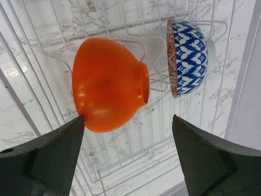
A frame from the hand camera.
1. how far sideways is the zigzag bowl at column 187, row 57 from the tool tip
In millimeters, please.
Right 70 millimeters.
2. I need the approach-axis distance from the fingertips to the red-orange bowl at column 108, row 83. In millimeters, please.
28 millimeters.
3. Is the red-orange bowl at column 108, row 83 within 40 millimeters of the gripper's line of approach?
Yes.
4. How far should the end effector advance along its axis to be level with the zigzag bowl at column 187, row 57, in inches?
3.0 inches.
